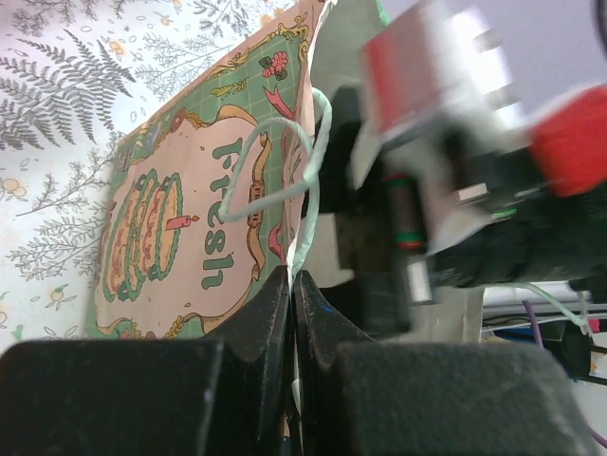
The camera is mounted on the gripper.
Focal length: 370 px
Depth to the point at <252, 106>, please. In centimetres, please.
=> 17.6 centimetres
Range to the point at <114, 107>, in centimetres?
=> 35.9 centimetres
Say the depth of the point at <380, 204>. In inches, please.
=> 6.1 inches
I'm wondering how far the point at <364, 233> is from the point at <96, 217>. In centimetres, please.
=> 25.8 centimetres
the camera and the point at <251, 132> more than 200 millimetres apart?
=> no
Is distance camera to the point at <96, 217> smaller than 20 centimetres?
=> no
